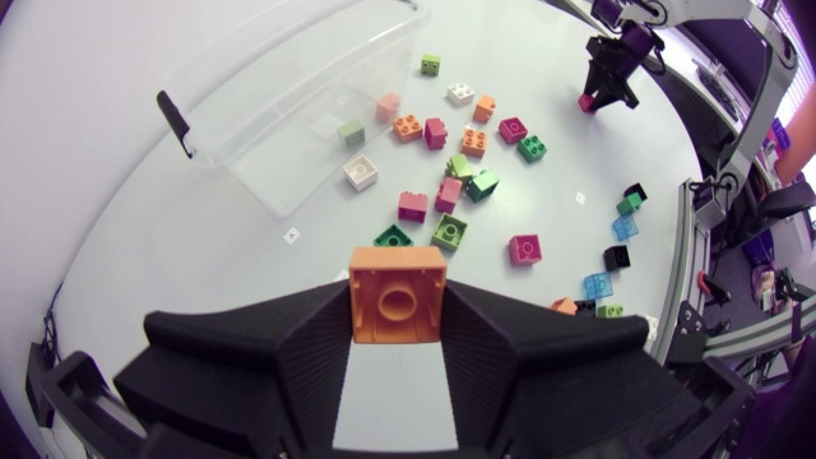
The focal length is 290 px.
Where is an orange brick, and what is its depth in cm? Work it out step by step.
Location: (395, 273)
Endpoints: (397, 247), (397, 342)
Span in the image = 342 - 247 = 95 px
Real span ≈ 3.5 cm
Distance from the camera = focal length * real span / span in the image = 290 * 3.5 / 95 = 10.7 cm
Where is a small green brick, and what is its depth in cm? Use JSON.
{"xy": [482, 184], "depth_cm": 33.0}
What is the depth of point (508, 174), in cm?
37.4
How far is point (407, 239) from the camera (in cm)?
31.2
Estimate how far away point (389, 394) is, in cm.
25.5
